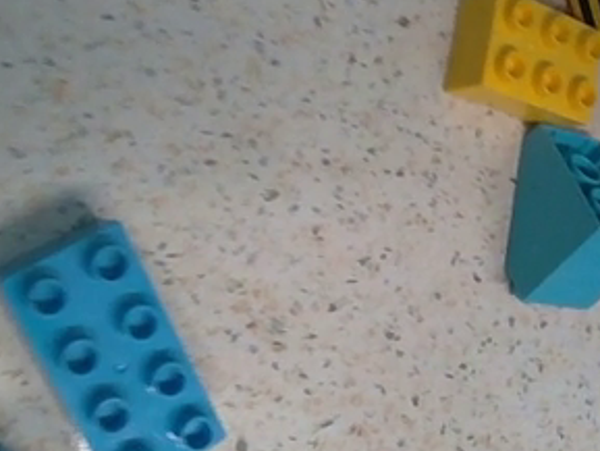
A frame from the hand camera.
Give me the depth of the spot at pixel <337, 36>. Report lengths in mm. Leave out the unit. 241
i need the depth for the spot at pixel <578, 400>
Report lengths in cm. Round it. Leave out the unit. 30
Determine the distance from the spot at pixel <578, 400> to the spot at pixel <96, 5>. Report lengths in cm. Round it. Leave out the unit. 22
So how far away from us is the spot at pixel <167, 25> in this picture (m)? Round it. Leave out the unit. 0.22
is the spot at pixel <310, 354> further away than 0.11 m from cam Yes
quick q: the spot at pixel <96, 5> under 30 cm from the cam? Yes
